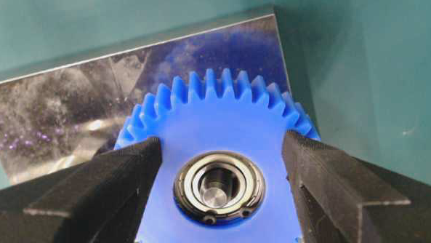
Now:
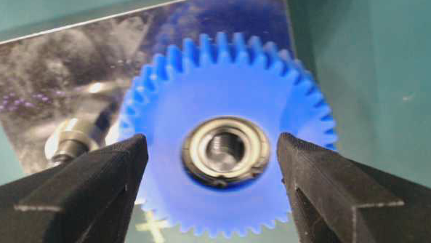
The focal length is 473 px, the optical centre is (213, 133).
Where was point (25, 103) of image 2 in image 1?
[24, 141]
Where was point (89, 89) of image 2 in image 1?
[87, 127]
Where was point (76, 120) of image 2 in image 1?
[74, 157]
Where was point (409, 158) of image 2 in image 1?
hidden
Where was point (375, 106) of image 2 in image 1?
[374, 140]
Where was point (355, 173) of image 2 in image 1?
on the gripper
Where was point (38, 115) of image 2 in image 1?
[37, 152]
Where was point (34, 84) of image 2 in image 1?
[33, 122]
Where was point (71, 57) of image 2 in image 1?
[70, 96]
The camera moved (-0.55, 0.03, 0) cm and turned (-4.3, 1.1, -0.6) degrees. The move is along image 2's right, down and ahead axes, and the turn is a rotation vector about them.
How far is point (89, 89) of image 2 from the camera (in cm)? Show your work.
In image 1: (87, 127)
Lens distortion: small
Without the rotation = (87, 127) rotated by (4.3, -1.1, 0.6) degrees = (77, 90)
Shift in x = 77 - 89 = -12 px
Pixels from centre = 77 - 213 = -136 px
Depth = (focal length × move right - pixels from centre × move ahead) / shift = (473 × (-0.55) - (-136) × 0) / (-12) = (-260.15 - 0) / (-12) = -260.15 / (-12) = 21.7 cm
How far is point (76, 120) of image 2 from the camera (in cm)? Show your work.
In image 1: (74, 157)
Lens distortion: small
Without the rotation = (74, 157) rotated by (4.3, -1.1, 0.6) degrees = (64, 120)
Shift in x = 64 - 76 = -12 px
Pixels from centre = 64 - 213 = -149 px
Depth = (focal length × move right - pixels from centre × move ahead) / shift = (473 × (-0.55) - (-149) × 0) / (-12) = (-260.15 - 0) / (-12) = -260.15 / (-12) = 21.7 cm
